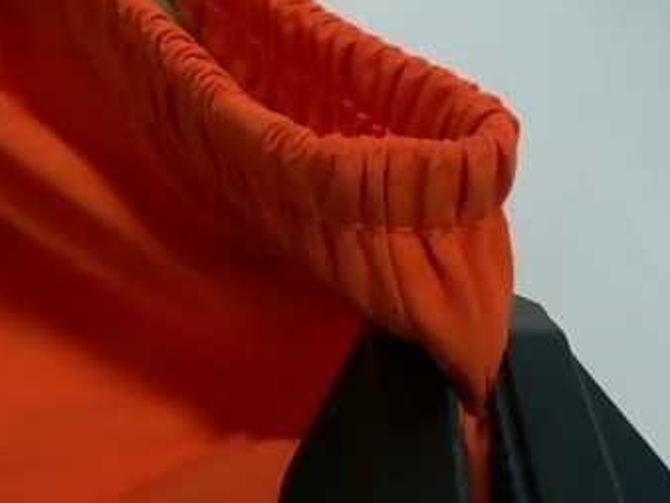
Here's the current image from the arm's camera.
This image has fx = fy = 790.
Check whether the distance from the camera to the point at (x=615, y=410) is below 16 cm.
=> yes
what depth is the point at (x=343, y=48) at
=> Around 9 cm.
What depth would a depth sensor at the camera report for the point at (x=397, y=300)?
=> About 7 cm from the camera.
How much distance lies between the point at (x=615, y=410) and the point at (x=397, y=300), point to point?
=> ~2 cm
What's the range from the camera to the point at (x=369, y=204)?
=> Approximately 7 cm.
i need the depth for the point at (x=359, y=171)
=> I'd say 7 cm.
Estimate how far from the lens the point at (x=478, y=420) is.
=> That's 7 cm.
